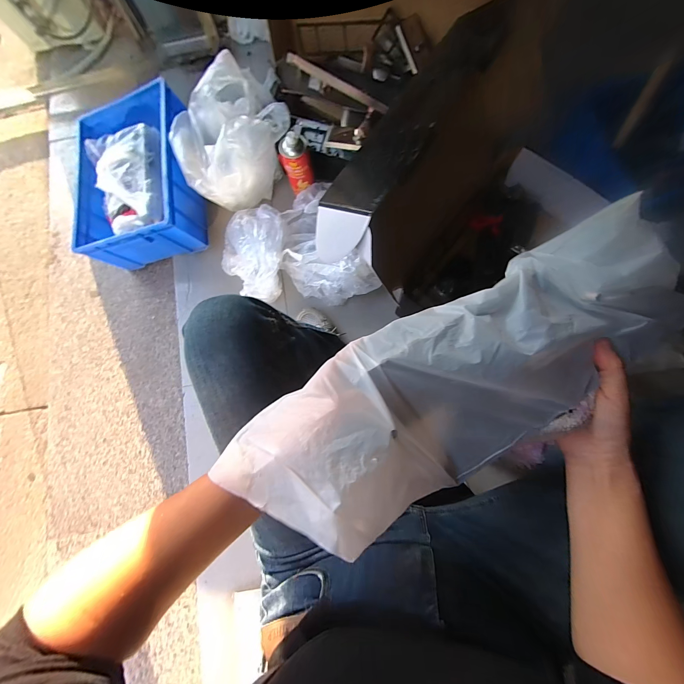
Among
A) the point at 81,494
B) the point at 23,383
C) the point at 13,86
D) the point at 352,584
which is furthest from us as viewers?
the point at 13,86

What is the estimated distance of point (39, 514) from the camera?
2.505ft

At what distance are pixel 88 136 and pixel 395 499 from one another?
3.883ft

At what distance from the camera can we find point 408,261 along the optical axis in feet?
2.33

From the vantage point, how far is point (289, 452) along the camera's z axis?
0.20 meters

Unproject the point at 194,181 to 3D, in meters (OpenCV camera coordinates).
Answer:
(-0.359, -0.393, 0.727)

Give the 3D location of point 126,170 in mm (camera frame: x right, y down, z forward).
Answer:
(-510, -407, 705)

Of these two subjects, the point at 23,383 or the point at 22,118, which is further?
the point at 22,118

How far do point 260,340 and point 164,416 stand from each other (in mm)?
628

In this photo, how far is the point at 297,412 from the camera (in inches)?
8.64

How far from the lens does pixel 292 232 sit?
2.573ft

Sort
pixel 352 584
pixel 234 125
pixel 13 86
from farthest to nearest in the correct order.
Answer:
pixel 13 86, pixel 234 125, pixel 352 584

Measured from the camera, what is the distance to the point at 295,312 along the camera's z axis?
31.23 inches

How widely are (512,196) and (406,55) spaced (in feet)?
1.39

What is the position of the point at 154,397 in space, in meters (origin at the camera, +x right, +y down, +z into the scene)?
(-0.509, 0.151, 0.806)

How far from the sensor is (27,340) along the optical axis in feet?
2.81

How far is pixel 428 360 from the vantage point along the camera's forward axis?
234mm

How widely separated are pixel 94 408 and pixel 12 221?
662mm

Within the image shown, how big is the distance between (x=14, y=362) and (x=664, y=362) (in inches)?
67.15

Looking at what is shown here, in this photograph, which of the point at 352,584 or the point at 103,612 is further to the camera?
the point at 352,584

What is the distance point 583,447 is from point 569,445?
0.01 metres

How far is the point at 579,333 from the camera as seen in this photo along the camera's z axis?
0.25 m

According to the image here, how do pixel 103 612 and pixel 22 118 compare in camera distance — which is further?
pixel 22 118
